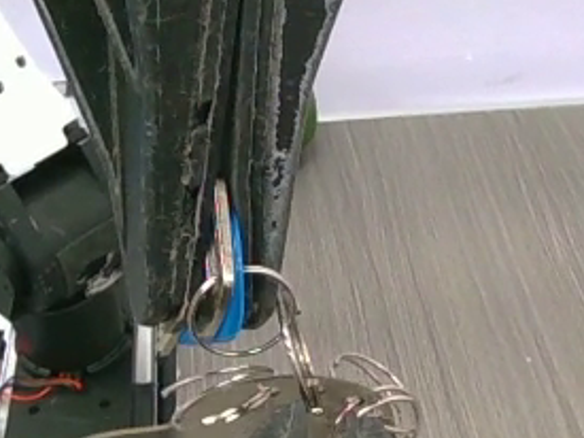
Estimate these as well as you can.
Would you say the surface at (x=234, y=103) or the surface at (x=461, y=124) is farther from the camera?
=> the surface at (x=461, y=124)
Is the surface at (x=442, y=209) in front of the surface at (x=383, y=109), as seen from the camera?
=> yes
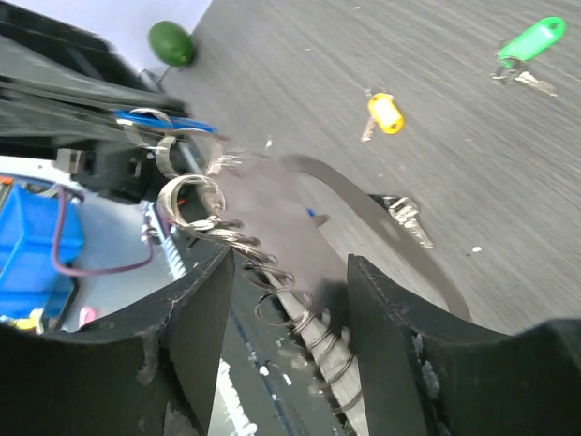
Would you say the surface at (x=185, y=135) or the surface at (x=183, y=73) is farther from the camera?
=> the surface at (x=183, y=73)
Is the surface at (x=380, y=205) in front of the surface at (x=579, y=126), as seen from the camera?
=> no
